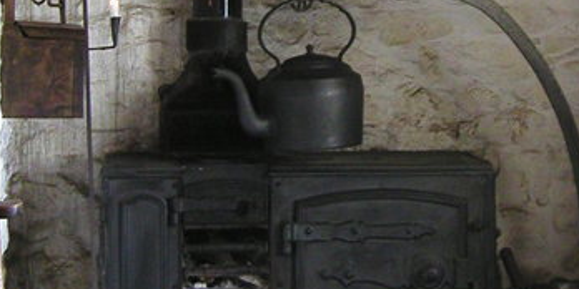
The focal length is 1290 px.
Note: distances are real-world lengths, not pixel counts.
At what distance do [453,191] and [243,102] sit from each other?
0.62 meters

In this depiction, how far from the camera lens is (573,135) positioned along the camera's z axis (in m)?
3.69

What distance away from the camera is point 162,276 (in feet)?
11.4

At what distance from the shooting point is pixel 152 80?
3878mm

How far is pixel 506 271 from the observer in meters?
3.70

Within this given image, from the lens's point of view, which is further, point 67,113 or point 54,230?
point 54,230

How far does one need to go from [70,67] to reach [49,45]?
9cm

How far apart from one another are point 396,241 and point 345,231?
15 centimetres

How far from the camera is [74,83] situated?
3.13 m

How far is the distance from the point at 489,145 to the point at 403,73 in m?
0.35

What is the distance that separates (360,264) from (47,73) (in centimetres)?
101

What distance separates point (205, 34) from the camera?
363 centimetres

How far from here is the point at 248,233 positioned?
3650 millimetres

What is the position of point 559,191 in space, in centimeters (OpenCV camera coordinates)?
(84, 15, 402)

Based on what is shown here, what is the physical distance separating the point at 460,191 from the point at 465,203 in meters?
0.03

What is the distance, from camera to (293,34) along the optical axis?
12.8ft

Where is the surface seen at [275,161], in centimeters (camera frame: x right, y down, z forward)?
(-4, 5, 355)

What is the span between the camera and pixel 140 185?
11.4 feet

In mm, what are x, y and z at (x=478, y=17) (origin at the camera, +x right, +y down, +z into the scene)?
(578, -389, 3966)
